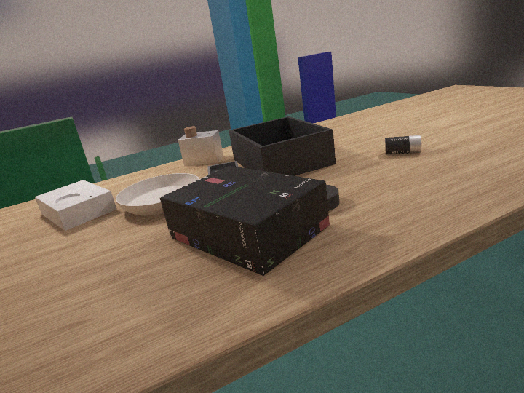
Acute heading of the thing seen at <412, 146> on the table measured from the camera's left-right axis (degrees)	16
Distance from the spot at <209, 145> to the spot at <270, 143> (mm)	111
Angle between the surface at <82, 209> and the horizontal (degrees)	90
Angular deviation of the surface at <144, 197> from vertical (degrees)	89
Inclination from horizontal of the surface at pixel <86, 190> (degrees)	0
